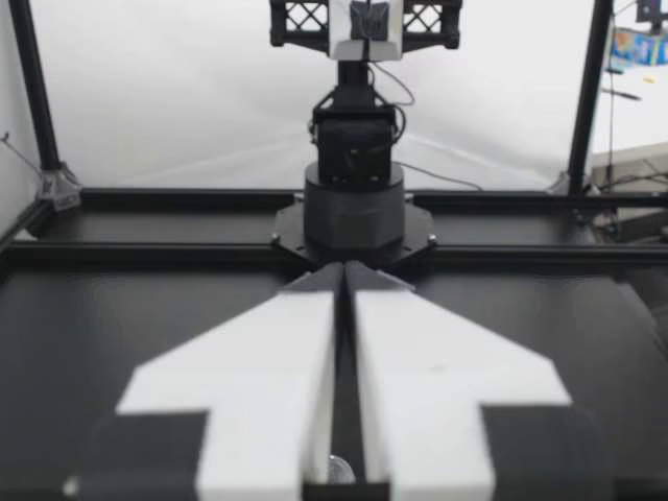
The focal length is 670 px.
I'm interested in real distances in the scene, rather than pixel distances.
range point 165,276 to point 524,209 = 48 centimetres.
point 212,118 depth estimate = 97 centimetres.
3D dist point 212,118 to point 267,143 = 9 centimetres.
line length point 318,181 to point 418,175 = 31 centimetres.
